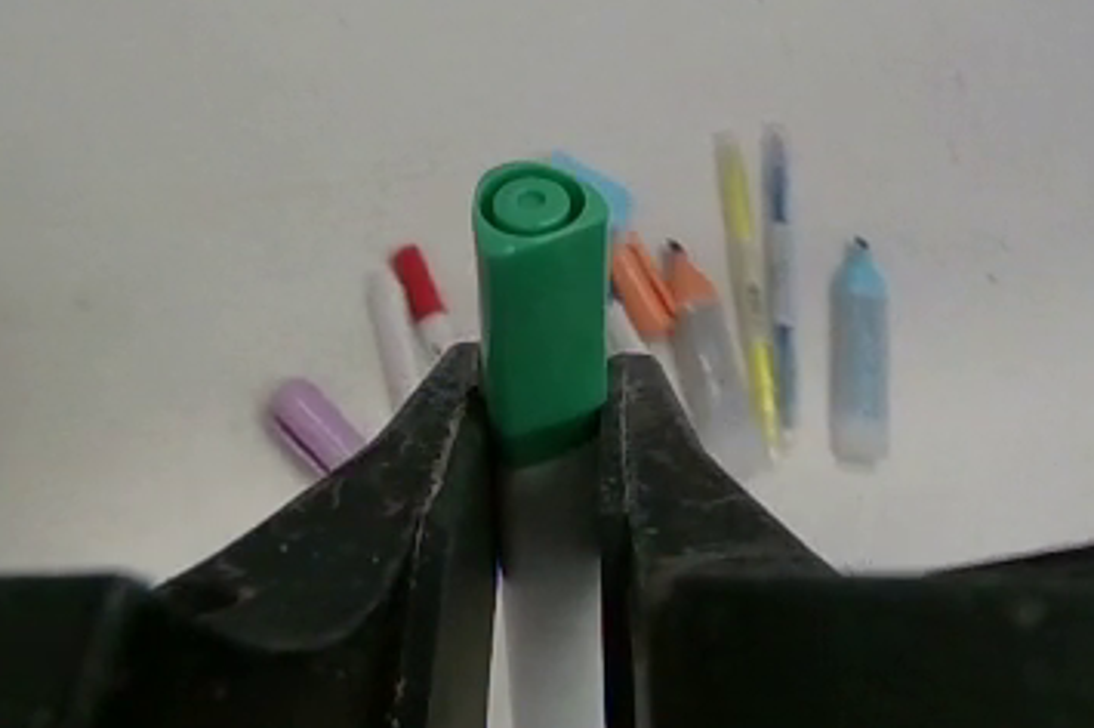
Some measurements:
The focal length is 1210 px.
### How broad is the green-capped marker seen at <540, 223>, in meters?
0.012 m

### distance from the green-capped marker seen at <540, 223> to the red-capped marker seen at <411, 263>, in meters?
0.367 m

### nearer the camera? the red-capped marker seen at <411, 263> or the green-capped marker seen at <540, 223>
The green-capped marker

